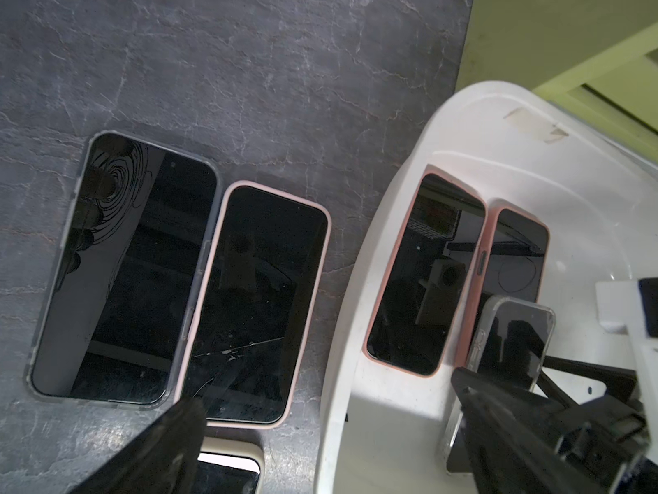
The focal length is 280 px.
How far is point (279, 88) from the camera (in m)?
0.199
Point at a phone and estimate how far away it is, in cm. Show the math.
Position in the image: (250, 326)
Edge pixels: (199, 296), (309, 321)
Size in the image = sqrt((309 - 199)^2 + (321 - 296)^2) = 113 px
Physical size ≈ 7.5 cm
Depth = focal length * physical size / size in the image = 280 * 7.5 / 113 = 18.6 cm
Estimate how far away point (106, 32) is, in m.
0.169
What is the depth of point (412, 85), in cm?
23.1
